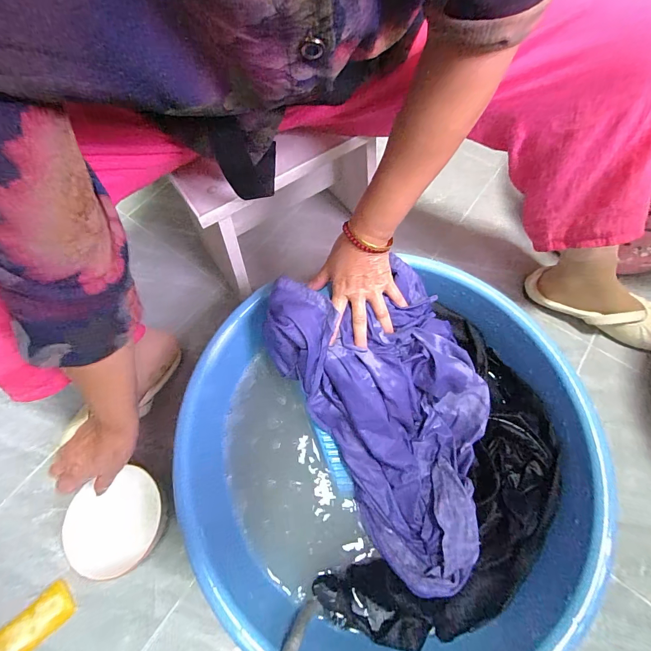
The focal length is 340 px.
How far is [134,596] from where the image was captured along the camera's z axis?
49.7 centimetres

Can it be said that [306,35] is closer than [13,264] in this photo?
Yes

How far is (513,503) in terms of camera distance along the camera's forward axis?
1.455 ft

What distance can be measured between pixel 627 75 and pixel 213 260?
2.115ft

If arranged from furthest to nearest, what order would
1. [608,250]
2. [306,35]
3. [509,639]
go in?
1. [608,250]
2. [509,639]
3. [306,35]

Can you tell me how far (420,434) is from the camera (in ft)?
1.564

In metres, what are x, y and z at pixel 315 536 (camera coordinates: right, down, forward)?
(-0.015, 0.265, 0.463)

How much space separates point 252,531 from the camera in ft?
1.498

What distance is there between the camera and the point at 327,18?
169 millimetres

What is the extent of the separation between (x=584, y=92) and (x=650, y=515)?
0.597 m

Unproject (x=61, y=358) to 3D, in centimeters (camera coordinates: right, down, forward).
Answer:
(-22.6, 2.6, 28.9)

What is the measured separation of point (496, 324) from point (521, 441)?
0.153 metres

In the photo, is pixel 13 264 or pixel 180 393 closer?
pixel 13 264

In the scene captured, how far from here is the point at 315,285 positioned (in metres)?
0.464

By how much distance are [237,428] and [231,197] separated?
323 mm

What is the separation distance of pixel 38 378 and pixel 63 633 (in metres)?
0.365

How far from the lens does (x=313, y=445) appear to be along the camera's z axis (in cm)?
49.2

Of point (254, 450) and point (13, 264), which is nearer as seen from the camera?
point (13, 264)

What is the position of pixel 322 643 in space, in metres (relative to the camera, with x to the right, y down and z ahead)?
(-0.005, 0.341, 0.404)

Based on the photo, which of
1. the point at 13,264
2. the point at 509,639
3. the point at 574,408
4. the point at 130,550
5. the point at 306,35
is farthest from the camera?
the point at 130,550

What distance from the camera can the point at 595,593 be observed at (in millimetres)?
360

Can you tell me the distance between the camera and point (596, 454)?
0.403 m

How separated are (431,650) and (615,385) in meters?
0.508
